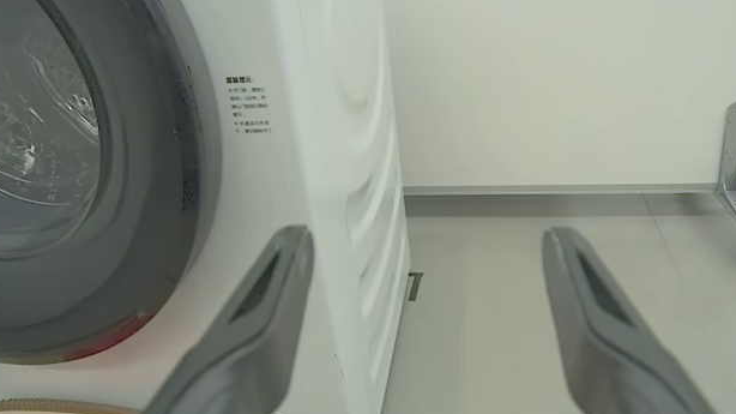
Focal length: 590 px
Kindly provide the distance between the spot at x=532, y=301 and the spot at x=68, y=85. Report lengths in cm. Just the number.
73.7
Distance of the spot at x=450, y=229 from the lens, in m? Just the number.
1.249
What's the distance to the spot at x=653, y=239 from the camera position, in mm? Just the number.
1082
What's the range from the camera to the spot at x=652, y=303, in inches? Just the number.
35.7
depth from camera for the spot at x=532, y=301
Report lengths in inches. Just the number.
37.8
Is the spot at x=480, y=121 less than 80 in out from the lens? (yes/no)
Yes.
